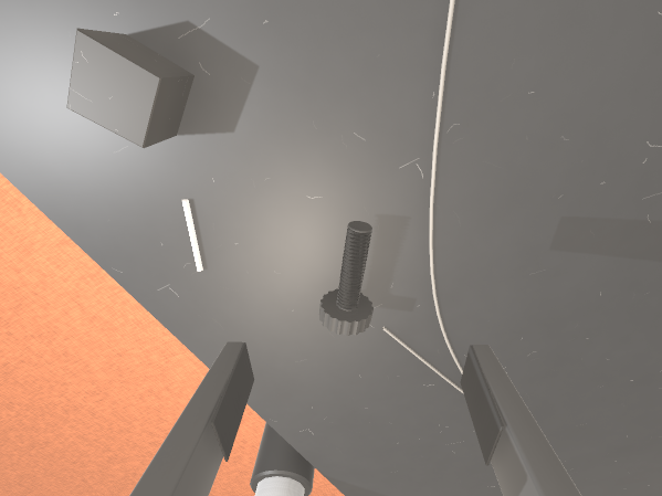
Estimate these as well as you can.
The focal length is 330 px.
Q1. Between the bolt near (x=346, y=304) and the cube near (x=127, y=87), which lies closer to the gripper fingers?
A1. Closest is the bolt.

Q2. Does the end effector need a leftward or rightward shift to align with the driver bit near (x=192, y=234)?
A2. Left!

Q3. Does the point at (x=329, y=383) lie closer than 10 cm to the tips of the claw?
A3. Nope.

